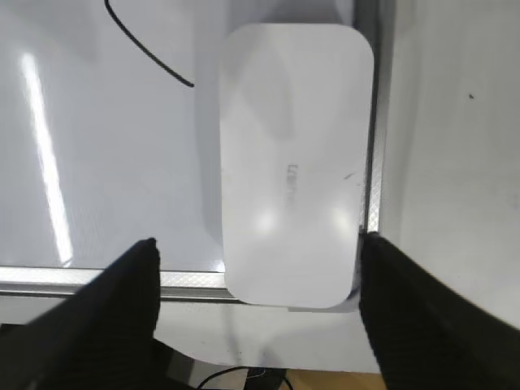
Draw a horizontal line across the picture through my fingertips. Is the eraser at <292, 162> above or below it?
above
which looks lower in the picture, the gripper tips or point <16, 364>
point <16, 364>
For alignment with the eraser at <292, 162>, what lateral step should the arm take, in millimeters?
16 right
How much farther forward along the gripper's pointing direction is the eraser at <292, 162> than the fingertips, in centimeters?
5.4
